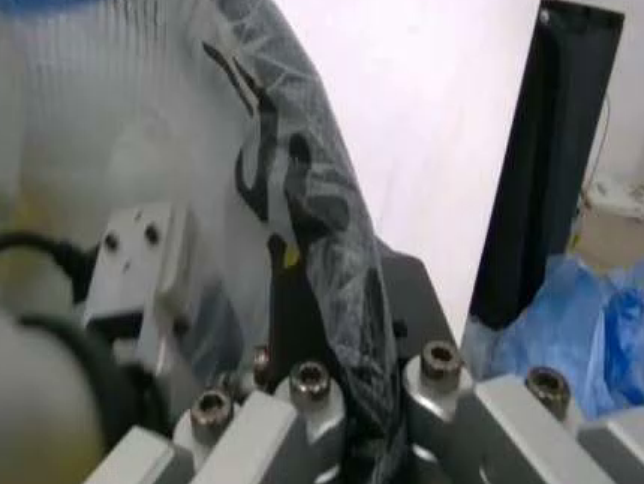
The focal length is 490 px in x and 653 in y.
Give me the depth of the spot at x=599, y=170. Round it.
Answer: 261 centimeters
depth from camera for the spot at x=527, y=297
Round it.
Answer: 88 centimeters
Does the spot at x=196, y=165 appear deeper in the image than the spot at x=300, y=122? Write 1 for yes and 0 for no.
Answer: 1
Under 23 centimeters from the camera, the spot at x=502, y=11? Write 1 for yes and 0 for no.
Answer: 0
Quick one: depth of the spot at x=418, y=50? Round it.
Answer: 45 centimeters
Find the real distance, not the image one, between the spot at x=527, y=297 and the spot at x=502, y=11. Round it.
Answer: 51 centimeters
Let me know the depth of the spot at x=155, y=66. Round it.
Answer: 13 centimeters
